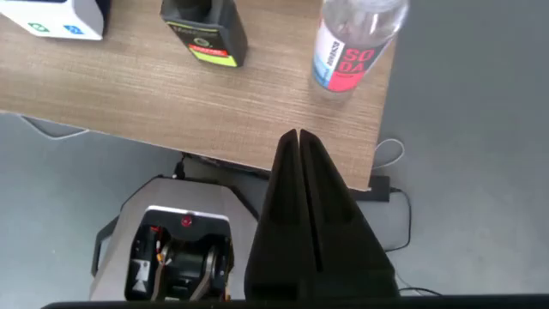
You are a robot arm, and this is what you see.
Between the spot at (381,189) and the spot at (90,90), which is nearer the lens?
spot at (90,90)

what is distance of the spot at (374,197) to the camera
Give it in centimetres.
100.3

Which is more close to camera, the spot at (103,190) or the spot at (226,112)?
spot at (226,112)

